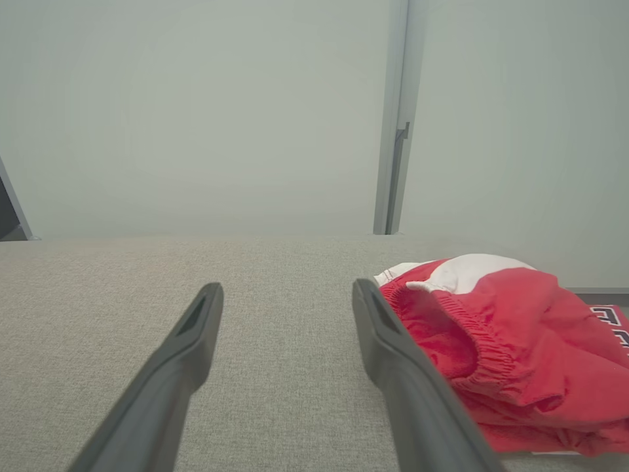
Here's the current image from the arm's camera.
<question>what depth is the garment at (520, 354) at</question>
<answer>0.197 metres.</answer>
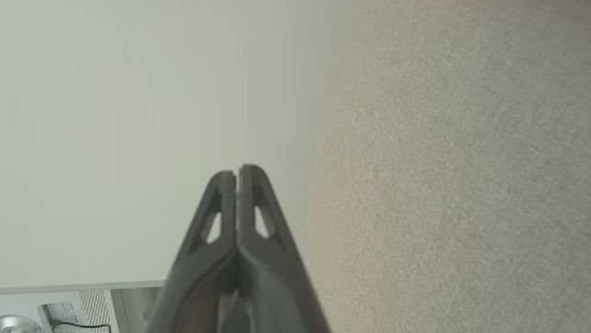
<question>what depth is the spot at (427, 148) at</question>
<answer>0.256 metres.</answer>
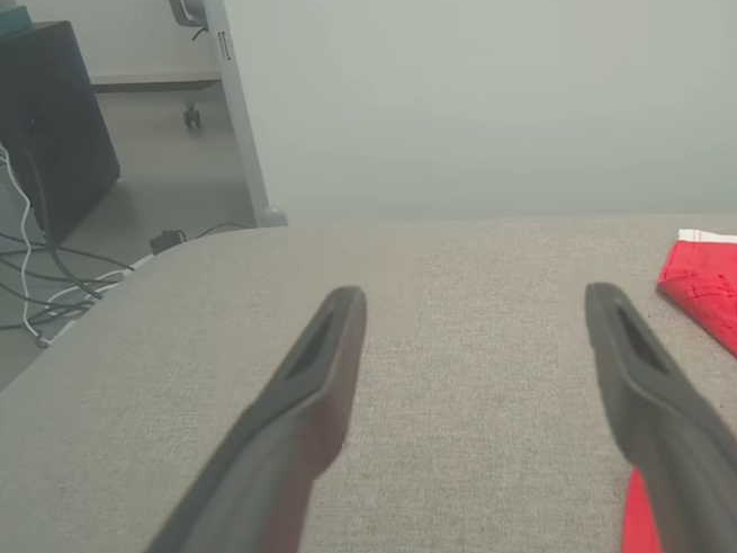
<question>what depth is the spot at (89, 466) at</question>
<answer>0.341 metres.</answer>
